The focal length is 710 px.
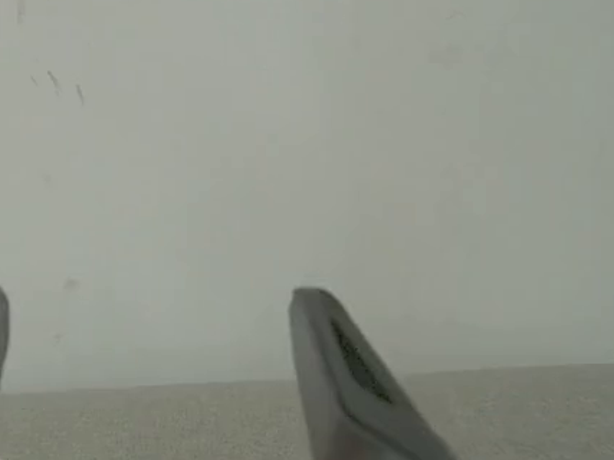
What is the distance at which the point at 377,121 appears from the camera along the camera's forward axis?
1.783ft

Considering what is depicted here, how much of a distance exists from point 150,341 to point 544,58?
0.37 metres

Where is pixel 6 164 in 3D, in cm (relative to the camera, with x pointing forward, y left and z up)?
(50.9, 22.8, 5.0)

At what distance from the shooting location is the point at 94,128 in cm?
51.1

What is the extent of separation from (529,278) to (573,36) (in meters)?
0.19

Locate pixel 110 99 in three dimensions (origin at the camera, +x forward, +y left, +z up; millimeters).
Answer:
(505, 144, 96)

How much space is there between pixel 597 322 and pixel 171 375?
346mm

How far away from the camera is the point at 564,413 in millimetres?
466

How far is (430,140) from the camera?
55.4 cm

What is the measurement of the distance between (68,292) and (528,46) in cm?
39.2

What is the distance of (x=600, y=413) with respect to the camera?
18.48 inches

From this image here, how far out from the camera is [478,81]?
1.787 feet

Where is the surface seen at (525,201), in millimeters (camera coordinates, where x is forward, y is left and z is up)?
(582, -161, 21)

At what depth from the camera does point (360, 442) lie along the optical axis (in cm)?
7.9

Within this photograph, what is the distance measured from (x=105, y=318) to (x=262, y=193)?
0.17m

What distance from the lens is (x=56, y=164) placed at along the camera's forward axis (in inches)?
20.29

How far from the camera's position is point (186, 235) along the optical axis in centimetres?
55.2

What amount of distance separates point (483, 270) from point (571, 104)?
14.0 cm
